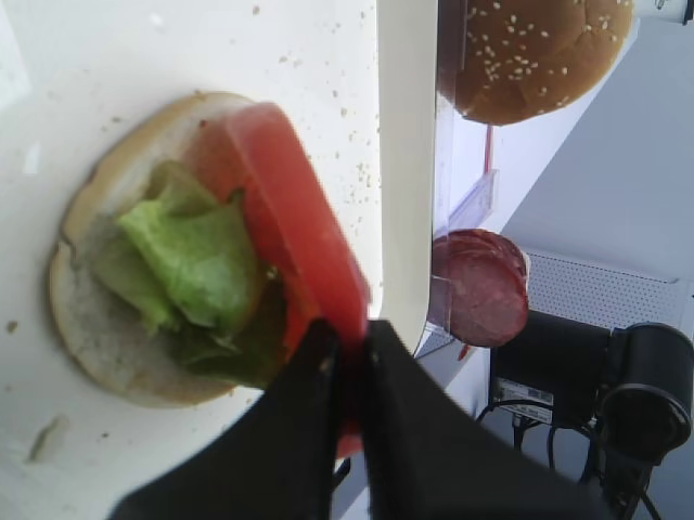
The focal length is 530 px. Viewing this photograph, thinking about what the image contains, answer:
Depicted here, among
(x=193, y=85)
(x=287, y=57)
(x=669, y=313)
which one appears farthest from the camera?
(x=669, y=313)

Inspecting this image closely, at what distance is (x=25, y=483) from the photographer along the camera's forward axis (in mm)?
124

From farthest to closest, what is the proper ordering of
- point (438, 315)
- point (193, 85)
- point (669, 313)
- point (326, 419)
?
point (669, 313)
point (438, 315)
point (193, 85)
point (326, 419)

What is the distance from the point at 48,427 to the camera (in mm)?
127

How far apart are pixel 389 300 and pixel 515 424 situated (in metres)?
0.299

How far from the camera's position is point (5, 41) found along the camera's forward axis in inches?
4.01

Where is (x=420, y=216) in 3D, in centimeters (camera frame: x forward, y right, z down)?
(26.2, 3.5, -0.9)

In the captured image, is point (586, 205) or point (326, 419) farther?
point (586, 205)

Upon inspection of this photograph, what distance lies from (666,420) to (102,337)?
0.422 m

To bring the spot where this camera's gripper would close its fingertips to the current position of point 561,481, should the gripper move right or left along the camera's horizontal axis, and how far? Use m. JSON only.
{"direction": "right", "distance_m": 0.022}

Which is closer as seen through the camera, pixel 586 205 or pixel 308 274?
pixel 308 274

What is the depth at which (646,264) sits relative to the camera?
5.299ft

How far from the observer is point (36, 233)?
0.375 ft

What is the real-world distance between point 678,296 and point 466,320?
5.126ft

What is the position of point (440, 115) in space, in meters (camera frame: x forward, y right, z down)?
(0.241, 0.042, -0.054)

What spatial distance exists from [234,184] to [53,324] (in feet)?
0.172

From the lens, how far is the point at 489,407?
1.610 ft

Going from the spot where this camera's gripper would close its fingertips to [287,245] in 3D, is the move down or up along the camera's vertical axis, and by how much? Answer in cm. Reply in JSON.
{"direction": "up", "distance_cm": 2.6}

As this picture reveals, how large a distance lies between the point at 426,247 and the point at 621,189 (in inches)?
60.60

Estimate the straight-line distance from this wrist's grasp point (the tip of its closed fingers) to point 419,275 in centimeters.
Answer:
16.3

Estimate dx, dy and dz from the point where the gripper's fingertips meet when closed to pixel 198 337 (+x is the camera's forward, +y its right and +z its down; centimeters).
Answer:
(1.0, -3.8, -0.2)

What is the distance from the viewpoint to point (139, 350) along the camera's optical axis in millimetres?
132

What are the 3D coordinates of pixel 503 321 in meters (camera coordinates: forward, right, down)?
(0.287, 0.084, 0.047)

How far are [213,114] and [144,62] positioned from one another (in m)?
0.020

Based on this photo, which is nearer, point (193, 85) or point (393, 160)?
point (193, 85)

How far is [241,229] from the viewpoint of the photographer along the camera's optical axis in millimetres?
124

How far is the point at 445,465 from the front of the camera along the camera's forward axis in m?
0.063
